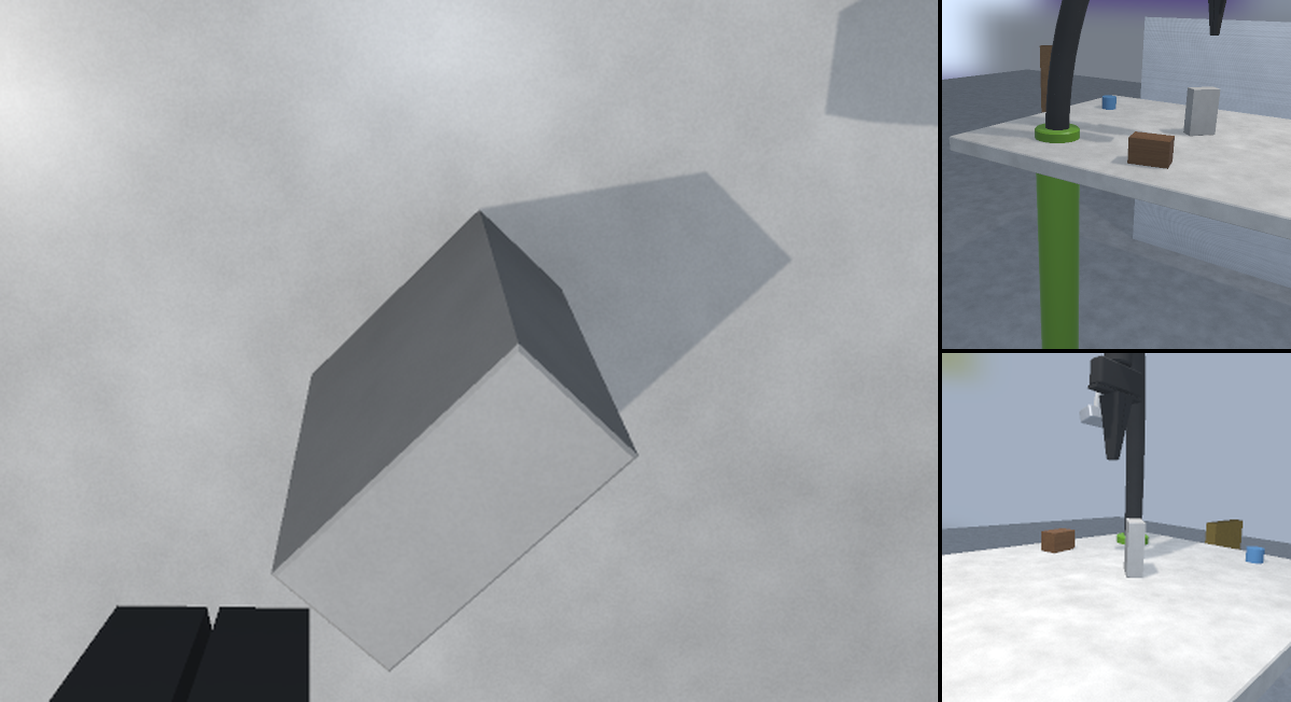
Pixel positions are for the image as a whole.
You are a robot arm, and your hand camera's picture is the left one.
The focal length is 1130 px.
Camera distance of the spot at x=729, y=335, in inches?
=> The camera is 11.6 in from the spot at x=729, y=335.
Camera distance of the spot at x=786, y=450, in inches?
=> The camera is 12.0 in from the spot at x=786, y=450.
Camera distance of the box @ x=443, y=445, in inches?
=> The camera is 7.5 in from the box @ x=443, y=445.
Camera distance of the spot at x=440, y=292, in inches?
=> The camera is 9.8 in from the spot at x=440, y=292.
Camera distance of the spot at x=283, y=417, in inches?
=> The camera is 11.6 in from the spot at x=283, y=417.
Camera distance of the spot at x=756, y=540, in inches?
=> The camera is 12.4 in from the spot at x=756, y=540.
